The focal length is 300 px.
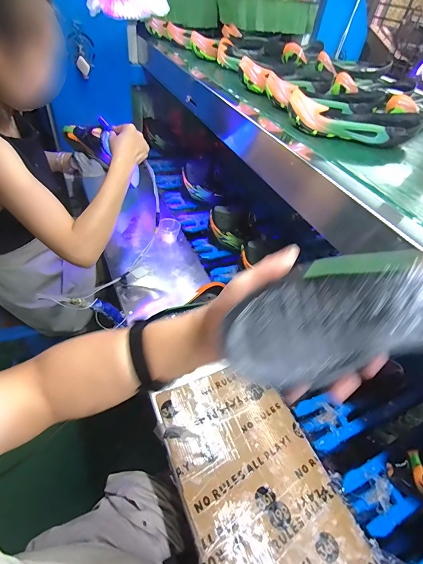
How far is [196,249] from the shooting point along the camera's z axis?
0.939m

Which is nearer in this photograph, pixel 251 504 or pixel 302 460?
pixel 251 504

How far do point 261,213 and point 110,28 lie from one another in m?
0.766

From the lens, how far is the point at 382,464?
573mm

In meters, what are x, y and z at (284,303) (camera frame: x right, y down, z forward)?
(0.068, 0.020, 0.284)

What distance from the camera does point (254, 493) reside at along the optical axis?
486 mm

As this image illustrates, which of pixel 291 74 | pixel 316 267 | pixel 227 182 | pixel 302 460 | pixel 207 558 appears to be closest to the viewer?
pixel 316 267

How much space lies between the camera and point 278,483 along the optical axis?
49.8cm

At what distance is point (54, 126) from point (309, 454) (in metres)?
1.247

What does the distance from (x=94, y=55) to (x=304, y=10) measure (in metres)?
0.892

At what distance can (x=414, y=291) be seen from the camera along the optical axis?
0.260m

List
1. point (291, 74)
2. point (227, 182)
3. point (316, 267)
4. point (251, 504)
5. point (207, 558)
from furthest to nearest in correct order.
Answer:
point (227, 182) → point (291, 74) → point (251, 504) → point (207, 558) → point (316, 267)

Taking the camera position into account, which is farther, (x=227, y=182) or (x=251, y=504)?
(x=227, y=182)

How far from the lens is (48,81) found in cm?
65.6

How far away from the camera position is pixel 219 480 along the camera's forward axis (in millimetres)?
494

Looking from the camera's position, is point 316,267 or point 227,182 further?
point 227,182

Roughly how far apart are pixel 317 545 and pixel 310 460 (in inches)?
4.46

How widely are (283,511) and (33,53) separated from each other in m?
0.909

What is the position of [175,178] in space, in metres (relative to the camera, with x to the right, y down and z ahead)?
(-0.145, -0.423, 1.236)

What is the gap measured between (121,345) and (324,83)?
2.656ft

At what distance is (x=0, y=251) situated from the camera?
75.8 cm

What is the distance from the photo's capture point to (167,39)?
1.002 m

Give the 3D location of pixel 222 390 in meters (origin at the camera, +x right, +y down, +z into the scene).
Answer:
(0.021, 0.213, 0.595)
